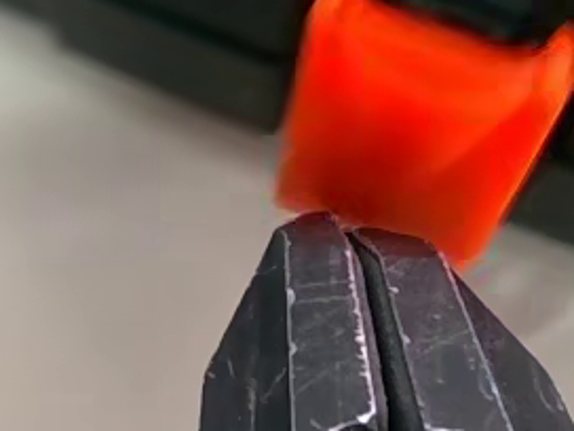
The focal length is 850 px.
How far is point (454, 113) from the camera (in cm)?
8.6
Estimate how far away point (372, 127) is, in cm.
9.2
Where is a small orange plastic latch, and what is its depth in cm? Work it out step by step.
Position in the image: (418, 121)
Edges: (297, 70), (538, 154)
Size in pixels = sqrt((538 - 297)^2 + (154 - 70)^2) = 255 px
Physical size: about 2.8 cm
Depth = focal length * physical size / size in pixels = 850 * 2.8 / 255 = 9.3 cm
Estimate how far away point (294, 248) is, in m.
0.083
